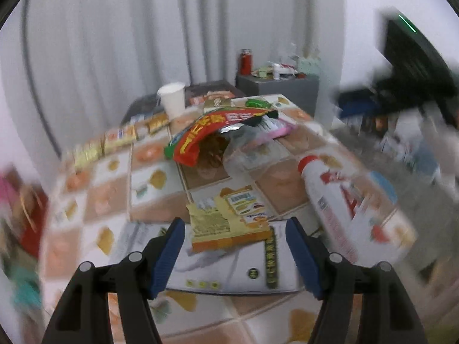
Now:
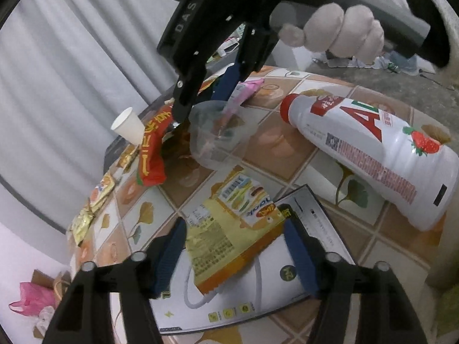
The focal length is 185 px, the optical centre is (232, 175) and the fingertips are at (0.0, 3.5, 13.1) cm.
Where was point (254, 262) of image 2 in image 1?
[234, 252]
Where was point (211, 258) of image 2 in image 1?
[211, 230]
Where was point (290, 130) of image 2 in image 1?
[299, 179]
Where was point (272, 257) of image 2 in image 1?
[249, 256]
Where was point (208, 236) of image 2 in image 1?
[210, 219]
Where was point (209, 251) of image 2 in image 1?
[212, 225]
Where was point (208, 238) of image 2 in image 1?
[209, 220]
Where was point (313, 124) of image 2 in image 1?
[316, 185]
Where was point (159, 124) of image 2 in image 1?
[211, 123]
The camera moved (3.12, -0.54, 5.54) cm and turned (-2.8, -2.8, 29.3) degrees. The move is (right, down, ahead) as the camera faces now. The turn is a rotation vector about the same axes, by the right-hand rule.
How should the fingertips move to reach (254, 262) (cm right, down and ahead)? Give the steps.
Same point in image 1: (234, 252)
Lens distortion: small
With the camera's turn undone = (234, 252) rotated by (2.8, 2.8, -29.3) degrees = (277, 230)
Disparity in y = 230 - 262 = -32 px
Pixels from centre = 230 - 175 = 55 px
Depth = (focal length × move down - pixels from centre × move ahead) / disparity = (185 × (-0.54) - 55 × 5.54) / (-32) = (-99.9 - 304.7) / (-32) = -404.6 / (-32) = 12.6 cm
Right of the camera ≈ 1.6 cm
Down from the camera ≈ 6.4 cm
From the fingertips = (right, down, depth) - fingertips = (1.6, 6.4, 12.6) - (0.0, 3.5, 13.1) = (1.6, 2.9, -0.5) cm
Would closing now pinch that exact spot? no
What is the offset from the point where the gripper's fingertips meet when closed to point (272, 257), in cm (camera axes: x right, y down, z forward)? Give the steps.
Same point in image 1: (249, 256)
Lens distortion: small
With the camera's turn undone = (249, 256) rotated by (2.8, 2.8, -29.3) degrees = (292, 226)
Disparity in y = 226 - 257 = -31 px
Pixels from centre = 226 - 175 = 51 px
Depth = (focal length × move down - pixels from centre × move ahead) / disparity = (185 × (-0.54) - 51 × 5.54) / (-31) = (-99.9 - 282.54) / (-31) = -382.44 / (-31) = 12.3 cm
Right of the camera ≈ 2.9 cm
Down from the camera ≈ 6.0 cm
From the fingertips = (right, down, depth) - fingertips = (2.9, 6.0, 12.3) - (0.0, 3.5, 13.1) = (2.9, 2.5, -0.8) cm
Would closing now pinch that exact spot? no
